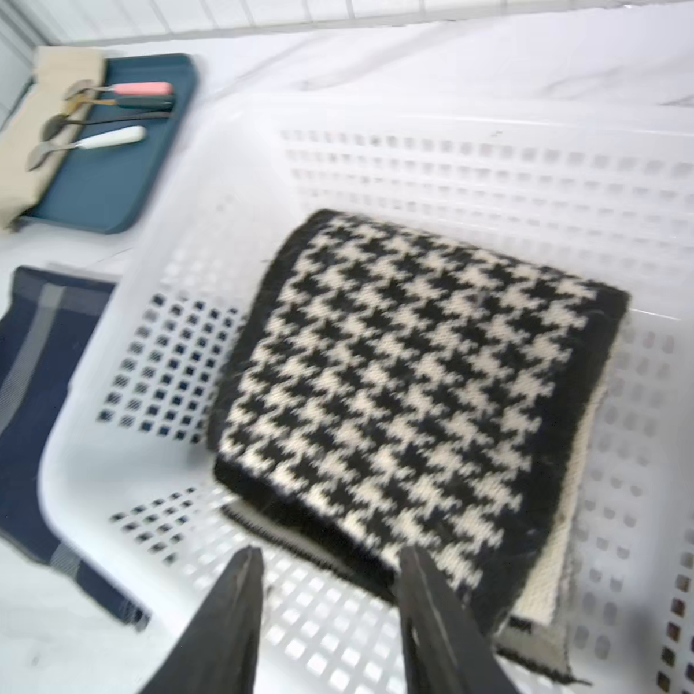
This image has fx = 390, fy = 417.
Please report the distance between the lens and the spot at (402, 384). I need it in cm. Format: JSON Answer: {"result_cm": 21}
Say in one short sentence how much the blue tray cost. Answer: I can't tell the blue tray's price from a photo.
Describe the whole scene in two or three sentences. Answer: A white basket with many holes sits on a pale, marble-patterned surface, holding a folded black and cream houndstooth cloth. To the left are a dark blue cloth with a lighter stripe and a blue tray with spoon-like utensils and a folded beige cloth. Two dark gripper fingers reach in from the bottom edge.
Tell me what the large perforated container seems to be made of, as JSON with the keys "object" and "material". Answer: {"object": "large perforated container", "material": "plastic"}
